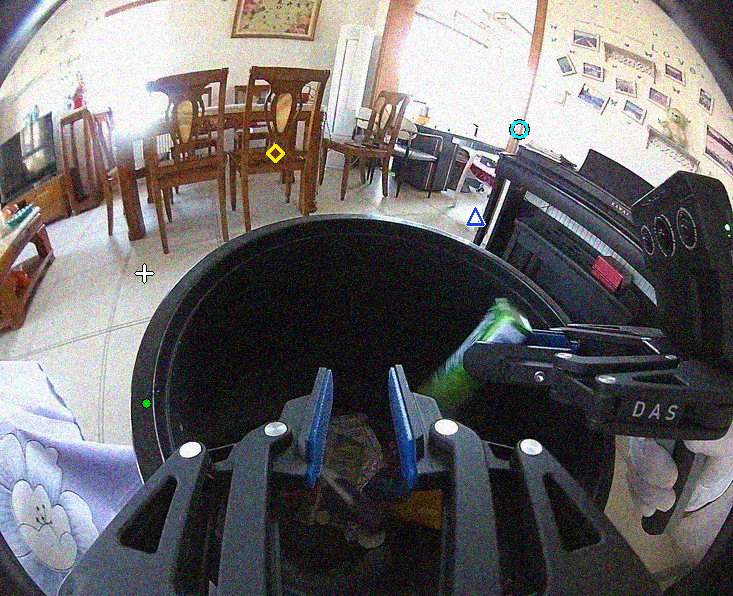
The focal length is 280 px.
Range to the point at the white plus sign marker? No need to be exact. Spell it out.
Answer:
One thousand one hundred ninety-five millimetres
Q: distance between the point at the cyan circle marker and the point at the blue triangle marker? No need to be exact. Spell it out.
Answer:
One thousand one hundred seventy-five millimetres
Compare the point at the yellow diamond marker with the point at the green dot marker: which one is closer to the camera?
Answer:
The point at the green dot marker
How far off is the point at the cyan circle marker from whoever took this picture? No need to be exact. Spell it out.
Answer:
One thousand four hundred thirty-five millimetres
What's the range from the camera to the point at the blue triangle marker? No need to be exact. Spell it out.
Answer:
Two thousand five hundred sixty-three millimetres
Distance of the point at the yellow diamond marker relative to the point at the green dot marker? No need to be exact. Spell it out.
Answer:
One thousand six hundred fifty-nine millimetres
